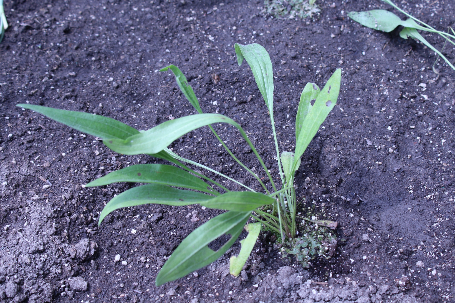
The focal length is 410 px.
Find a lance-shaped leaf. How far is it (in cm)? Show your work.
Position in the image: (164, 134)
Edges: (109, 148), (231, 119)
Span in pixels = sqrt((231 - 109)^2 + (148 - 119)^2) = 125 px
Real span: about 12.3 cm
Depth = focal length * real span / span in pixels = 410 * 12.3 / 125 = 40.3 cm
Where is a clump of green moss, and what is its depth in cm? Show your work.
Position in the image: (311, 244)
Edges: (282, 254), (336, 237)
Span in pixels = sqrt((336 - 282)^2 + (254 - 237)^2) = 57 px
Real span: about 7.2 cm
Depth = focal length * real span / span in pixels = 410 * 7.2 / 57 = 51.8 cm
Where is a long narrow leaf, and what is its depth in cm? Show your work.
Position in the image: (262, 83)
Edges: (253, 43), (283, 181)
Span in pixels = sqrt((283 - 253)^2 + (181 - 43)^2) = 141 px
Real span: about 18.7 cm
Depth = focal length * real span / span in pixels = 410 * 18.7 / 141 = 54.4 cm
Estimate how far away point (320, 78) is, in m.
0.74
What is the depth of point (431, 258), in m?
0.53
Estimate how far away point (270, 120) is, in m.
0.68
